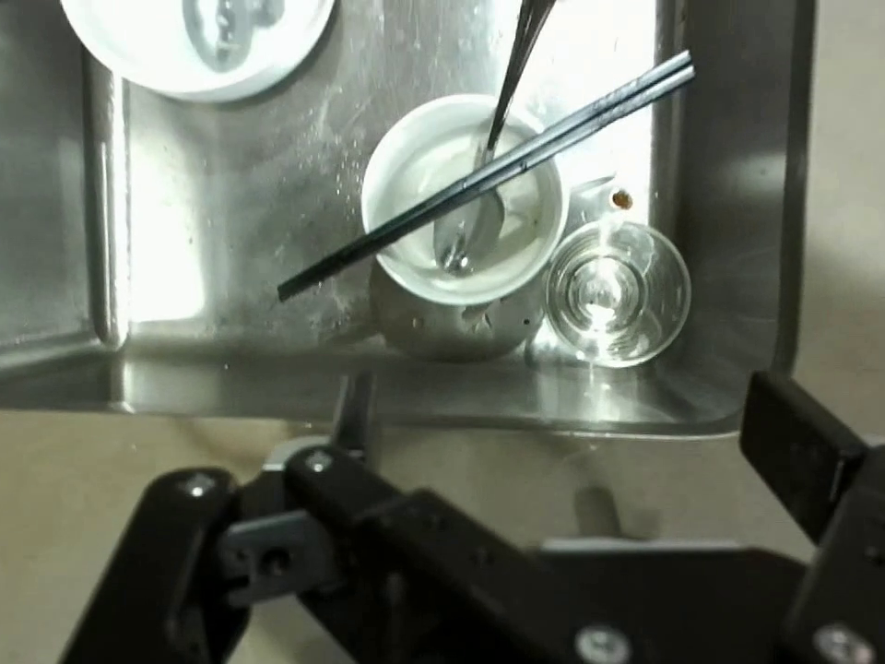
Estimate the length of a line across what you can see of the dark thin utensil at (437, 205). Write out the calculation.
Physical size: about 24.3 cm
Edge pixels: (277, 294), (691, 64)
Size in the image = sqrt((691 - 277)^2 + (294 - 64)^2) = 474 px
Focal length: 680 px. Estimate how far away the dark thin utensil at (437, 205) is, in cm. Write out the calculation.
Distance = focal length * physical size / size in the image = 680 * 24.3 / 474 = 34.9 cm
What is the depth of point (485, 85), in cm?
43.7
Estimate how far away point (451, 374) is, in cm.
39.6
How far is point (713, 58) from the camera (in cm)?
35.8
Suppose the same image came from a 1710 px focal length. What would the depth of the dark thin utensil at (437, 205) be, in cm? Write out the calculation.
Distance = focal length * physical size / size in the image = 1710 * 24.3 / 474 = 87.7 cm
